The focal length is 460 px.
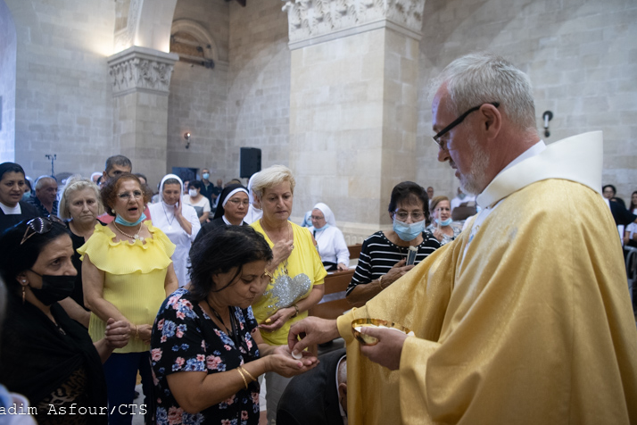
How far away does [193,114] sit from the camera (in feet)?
47.2

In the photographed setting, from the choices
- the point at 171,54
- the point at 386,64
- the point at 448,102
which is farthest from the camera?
the point at 171,54

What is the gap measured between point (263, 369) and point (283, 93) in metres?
12.4

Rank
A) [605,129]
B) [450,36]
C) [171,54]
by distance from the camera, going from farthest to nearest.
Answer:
[171,54] > [450,36] > [605,129]

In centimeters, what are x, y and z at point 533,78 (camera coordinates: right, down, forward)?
(410, -255, 872)

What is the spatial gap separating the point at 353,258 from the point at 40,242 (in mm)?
3698

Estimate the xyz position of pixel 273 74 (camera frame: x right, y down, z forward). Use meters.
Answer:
(-1.33, -4.07, 13.55)

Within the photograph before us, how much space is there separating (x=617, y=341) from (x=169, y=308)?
1.35 meters

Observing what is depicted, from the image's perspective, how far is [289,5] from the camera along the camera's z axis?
21.9 ft

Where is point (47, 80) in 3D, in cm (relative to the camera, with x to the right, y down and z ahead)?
(-659, -321, 1123)

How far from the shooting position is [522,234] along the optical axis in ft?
3.93

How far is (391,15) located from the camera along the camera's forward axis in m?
5.79

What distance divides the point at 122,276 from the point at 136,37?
10.5 meters

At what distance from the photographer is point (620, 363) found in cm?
120

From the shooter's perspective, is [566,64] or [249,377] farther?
[566,64]

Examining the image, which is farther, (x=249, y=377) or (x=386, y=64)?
(x=386, y=64)

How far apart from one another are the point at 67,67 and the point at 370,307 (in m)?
12.3

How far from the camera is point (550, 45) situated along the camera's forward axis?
8515 millimetres

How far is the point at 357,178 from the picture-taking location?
614 centimetres

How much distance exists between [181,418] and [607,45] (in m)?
9.05

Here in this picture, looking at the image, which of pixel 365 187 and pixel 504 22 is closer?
pixel 365 187

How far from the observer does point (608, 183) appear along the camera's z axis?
7924 millimetres

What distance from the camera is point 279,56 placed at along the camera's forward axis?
1333 cm
